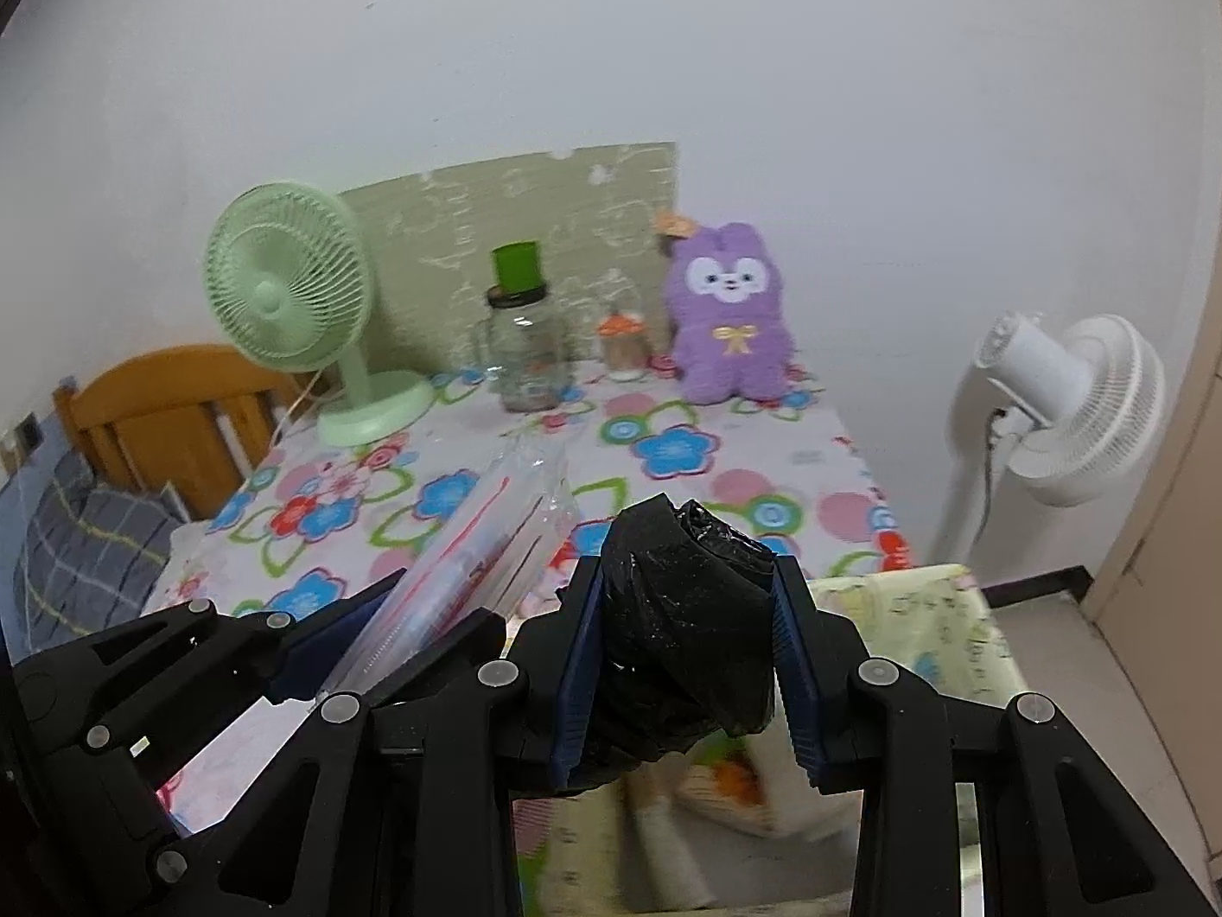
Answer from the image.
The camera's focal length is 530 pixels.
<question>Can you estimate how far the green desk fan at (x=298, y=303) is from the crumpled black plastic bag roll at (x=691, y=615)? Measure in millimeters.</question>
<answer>527mm</answer>
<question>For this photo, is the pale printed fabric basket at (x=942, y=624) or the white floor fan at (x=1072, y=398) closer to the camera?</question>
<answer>the pale printed fabric basket</answer>
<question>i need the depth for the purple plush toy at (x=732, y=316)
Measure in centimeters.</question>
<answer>57.0cm</answer>
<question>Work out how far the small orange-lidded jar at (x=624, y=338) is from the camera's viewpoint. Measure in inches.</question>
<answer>24.0in</answer>
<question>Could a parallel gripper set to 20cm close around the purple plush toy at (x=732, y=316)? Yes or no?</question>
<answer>yes</answer>
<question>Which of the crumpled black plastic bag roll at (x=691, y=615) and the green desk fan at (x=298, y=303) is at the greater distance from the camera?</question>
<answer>the green desk fan</answer>
